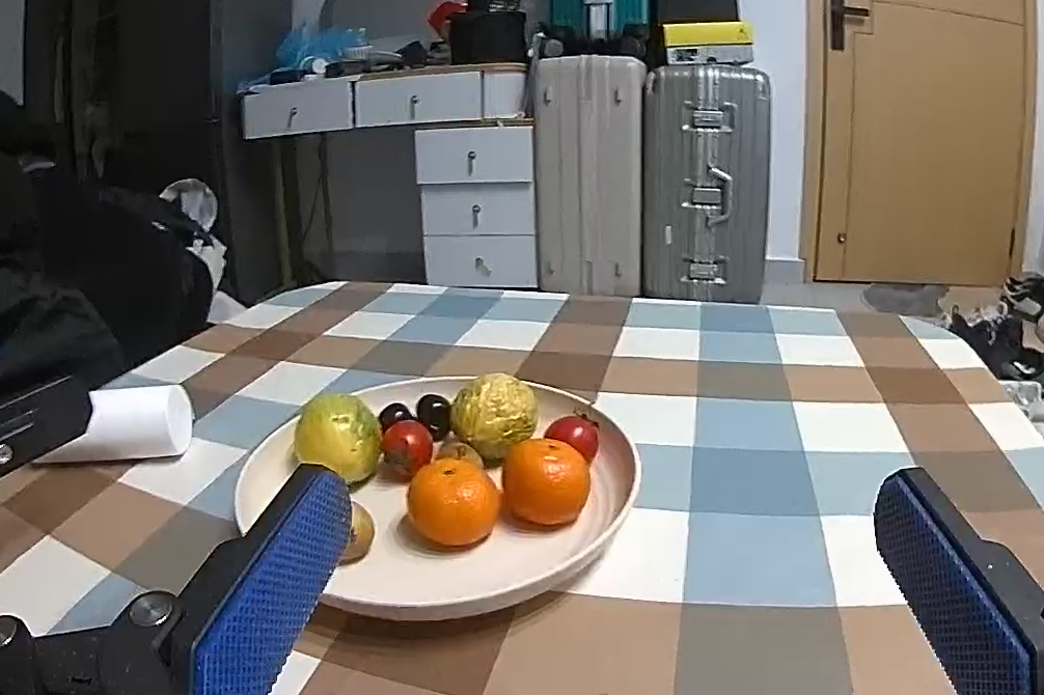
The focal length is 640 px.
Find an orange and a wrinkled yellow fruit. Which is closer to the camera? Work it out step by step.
Orange: pixel (545, 477), depth ≈ 27.3 cm
Wrinkled yellow fruit: pixel (493, 412), depth ≈ 31.8 cm
Comparison: 27.3 < 31.8
Answer: orange
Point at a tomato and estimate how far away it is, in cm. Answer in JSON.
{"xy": [574, 431], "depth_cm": 32.0}
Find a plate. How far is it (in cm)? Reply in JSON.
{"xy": [407, 580], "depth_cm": 24.1}
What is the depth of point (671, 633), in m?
0.221
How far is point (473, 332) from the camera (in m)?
0.544
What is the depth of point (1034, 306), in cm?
186.2
